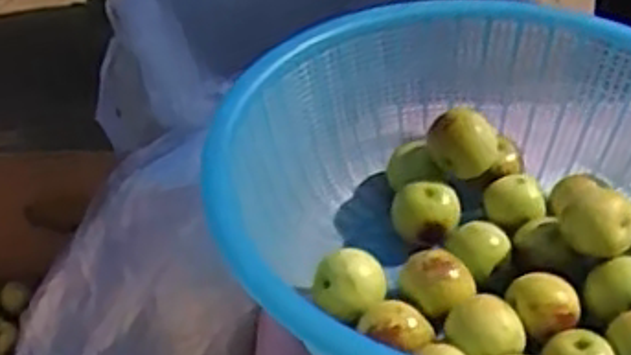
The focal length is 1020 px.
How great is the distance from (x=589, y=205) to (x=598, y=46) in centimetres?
11.0

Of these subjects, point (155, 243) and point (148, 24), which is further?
point (148, 24)

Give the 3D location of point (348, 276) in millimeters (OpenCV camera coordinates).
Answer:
(16, 50, 522)

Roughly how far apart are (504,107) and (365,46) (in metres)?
0.10

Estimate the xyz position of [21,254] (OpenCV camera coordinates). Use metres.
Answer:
(-0.294, 0.077, 1.000)

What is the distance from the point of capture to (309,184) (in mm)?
588

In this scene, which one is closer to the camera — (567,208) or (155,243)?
(567,208)

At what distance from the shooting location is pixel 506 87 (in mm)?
622

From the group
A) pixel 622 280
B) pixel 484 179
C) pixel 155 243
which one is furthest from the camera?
pixel 155 243

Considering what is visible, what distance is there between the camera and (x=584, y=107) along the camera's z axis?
61.0 centimetres

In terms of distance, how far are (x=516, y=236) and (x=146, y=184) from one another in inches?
17.19

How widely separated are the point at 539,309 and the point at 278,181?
15.5 centimetres

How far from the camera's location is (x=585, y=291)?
526 mm

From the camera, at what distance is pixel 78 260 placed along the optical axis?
3.076 feet

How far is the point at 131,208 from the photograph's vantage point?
910 millimetres

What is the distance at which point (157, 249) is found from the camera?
2.949ft

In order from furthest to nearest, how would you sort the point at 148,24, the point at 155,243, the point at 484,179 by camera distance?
the point at 148,24, the point at 155,243, the point at 484,179

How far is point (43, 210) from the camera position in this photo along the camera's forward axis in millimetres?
979

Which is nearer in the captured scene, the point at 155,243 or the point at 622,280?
the point at 622,280

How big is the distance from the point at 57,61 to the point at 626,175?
1.10 metres

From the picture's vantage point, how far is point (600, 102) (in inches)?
23.77

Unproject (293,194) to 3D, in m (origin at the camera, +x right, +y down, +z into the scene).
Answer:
(-0.013, 0.009, 0.580)

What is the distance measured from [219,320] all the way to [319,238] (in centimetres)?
27.8
